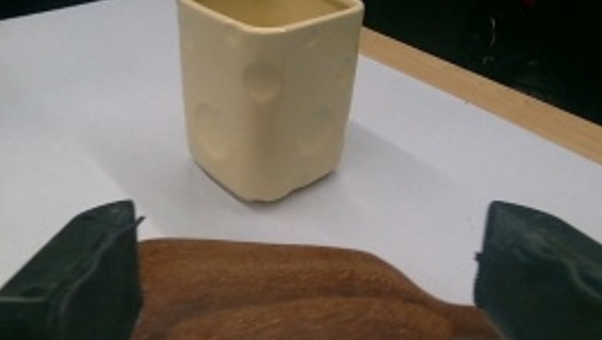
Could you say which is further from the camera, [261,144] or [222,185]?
[222,185]

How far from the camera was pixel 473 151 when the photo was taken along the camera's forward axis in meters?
0.36

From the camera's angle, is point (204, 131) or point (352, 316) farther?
point (204, 131)

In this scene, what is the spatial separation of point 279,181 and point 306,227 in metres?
0.03

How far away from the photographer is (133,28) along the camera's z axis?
506 mm

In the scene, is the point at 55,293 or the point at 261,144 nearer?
the point at 55,293

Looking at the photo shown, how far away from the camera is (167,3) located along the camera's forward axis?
1.882 ft

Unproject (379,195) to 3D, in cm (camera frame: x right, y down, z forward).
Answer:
(4.9, 1.6, 31.6)

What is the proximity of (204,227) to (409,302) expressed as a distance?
5.10 inches

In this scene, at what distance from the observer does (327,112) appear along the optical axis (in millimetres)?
284

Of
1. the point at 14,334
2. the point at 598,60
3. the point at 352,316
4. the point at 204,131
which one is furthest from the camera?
the point at 598,60

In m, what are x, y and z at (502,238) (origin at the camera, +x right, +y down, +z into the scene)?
(0.036, 0.012, 0.090)

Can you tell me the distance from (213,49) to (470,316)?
0.17m

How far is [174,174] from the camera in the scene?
31.8 cm

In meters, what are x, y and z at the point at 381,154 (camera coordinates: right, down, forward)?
(0.056, -0.011, 0.355)

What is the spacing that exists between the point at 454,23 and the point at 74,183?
62.41 inches

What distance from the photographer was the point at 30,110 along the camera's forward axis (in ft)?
1.21

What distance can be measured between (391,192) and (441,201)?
31 millimetres

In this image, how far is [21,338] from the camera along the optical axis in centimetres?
6.0

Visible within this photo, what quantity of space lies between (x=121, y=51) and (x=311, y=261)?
34.2 centimetres

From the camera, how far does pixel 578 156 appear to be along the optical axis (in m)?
0.37

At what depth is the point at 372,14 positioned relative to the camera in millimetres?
1768

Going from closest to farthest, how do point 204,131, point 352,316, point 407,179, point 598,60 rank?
point 352,316 → point 204,131 → point 407,179 → point 598,60
